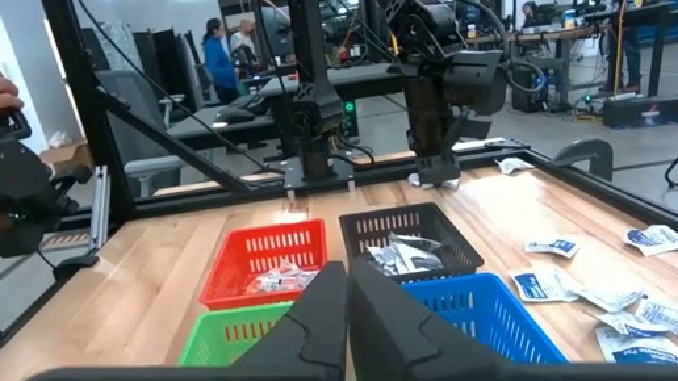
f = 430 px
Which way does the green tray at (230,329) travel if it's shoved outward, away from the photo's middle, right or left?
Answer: Left.
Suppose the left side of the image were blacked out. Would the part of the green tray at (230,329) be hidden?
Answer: Yes.
